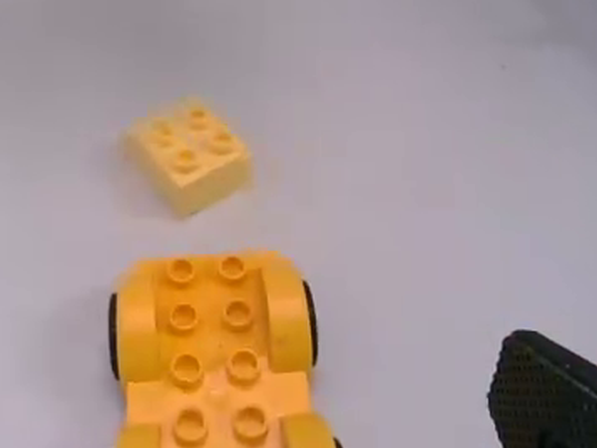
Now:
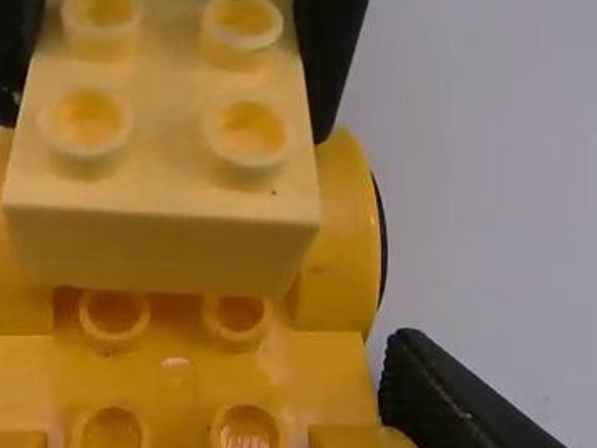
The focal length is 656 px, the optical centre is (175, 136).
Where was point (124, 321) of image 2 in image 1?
[192, 371]
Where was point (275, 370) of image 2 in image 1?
[264, 393]
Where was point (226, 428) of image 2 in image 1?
[241, 418]
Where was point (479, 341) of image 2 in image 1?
[383, 373]
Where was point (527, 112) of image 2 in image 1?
[417, 233]
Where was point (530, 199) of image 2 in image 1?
[416, 288]
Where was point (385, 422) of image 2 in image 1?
on the gripper
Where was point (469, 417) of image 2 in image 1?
on the gripper
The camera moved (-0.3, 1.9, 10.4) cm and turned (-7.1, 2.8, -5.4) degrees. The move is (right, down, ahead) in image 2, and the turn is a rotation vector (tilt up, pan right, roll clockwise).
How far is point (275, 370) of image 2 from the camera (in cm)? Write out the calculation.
Match in image 1: (264, 393)
Lens distortion: small
Corrected for the turn = (264, 393) rotated by (7.1, -2.8, 5.4) degrees = (209, 308)
Disparity in x = 209 - 275 = -66 px
Pixels from centre = 209 - 175 = 34 px
Depth = (focal length · move right - pixels from centre · move ahead) / disparity = (656 · (-0.3) - 34 · 10.4) / (-66) = (-196.8 - 353.6) / (-66) = -550.4 / (-66) = 8.3 cm
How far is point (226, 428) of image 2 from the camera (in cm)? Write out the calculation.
Match in image 1: (241, 418)
Lens distortion: small
Corrected for the turn = (241, 418) rotated by (7.1, -2.8, 5.4) degrees = (185, 329)
Disparity in y = 329 - 428 = -99 px
Pixels from centre = 329 - 136 = 193 px
Depth = (focal length · move down - pixels from centre · move ahead) / disparity = (656 · 1.9 - 193 · 10.4) / (-99) = (1246.4 - 2007.2) / (-99) = -760.8 / (-99) = 7.7 cm
